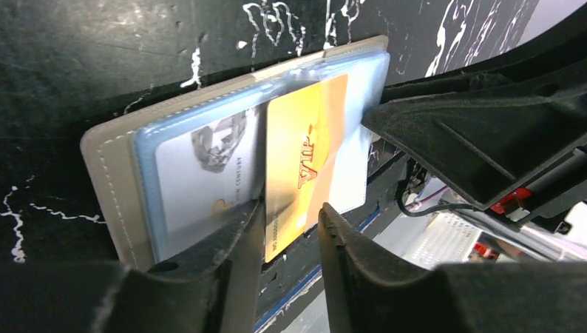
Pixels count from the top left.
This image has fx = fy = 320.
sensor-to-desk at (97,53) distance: 8cm
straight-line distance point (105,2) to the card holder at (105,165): 4cm
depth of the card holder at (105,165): 9cm
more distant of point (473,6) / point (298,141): point (473,6)
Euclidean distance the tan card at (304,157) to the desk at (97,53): 9cm
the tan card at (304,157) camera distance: 15cm
